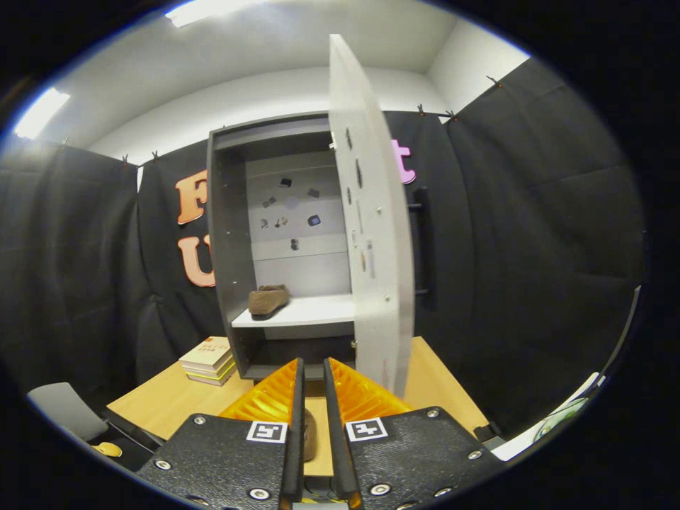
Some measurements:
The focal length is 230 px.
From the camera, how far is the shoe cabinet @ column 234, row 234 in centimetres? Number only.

63.2

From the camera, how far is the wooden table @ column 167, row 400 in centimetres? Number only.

44.3

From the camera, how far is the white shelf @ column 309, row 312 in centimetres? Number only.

57.4

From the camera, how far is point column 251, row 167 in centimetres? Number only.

79.0

